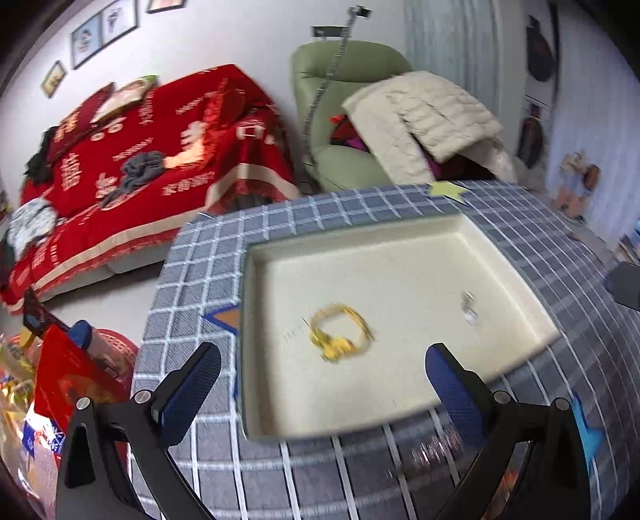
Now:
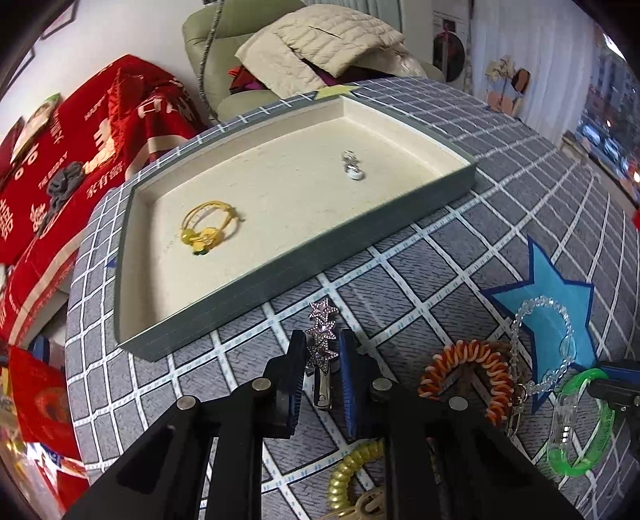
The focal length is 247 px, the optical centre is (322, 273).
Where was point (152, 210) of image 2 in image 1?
[262, 273]
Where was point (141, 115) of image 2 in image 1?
[239, 136]
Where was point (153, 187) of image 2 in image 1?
[269, 250]
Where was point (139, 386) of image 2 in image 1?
[241, 460]
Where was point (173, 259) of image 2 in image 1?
[295, 351]
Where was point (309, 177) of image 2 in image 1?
[432, 307]
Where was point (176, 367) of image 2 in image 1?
[290, 456]
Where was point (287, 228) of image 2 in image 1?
[412, 360]
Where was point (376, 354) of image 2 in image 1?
[456, 474]
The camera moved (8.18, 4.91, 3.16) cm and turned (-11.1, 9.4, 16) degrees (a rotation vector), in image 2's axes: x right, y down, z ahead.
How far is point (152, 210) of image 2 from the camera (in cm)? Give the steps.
Same point in image 1: (262, 273)
Lens distortion: too large to triangulate
Depth ≈ 23.0 cm
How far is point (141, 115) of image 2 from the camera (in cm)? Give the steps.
Same point in image 1: (239, 136)
Lens distortion: too large to triangulate
Depth ≈ 51.5 cm
